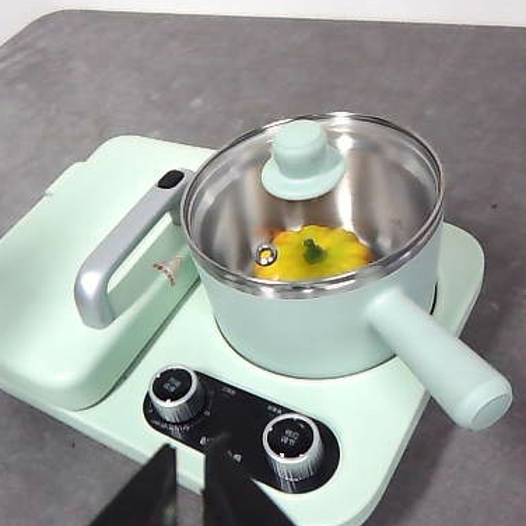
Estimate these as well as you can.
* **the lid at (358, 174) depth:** 40.3 cm
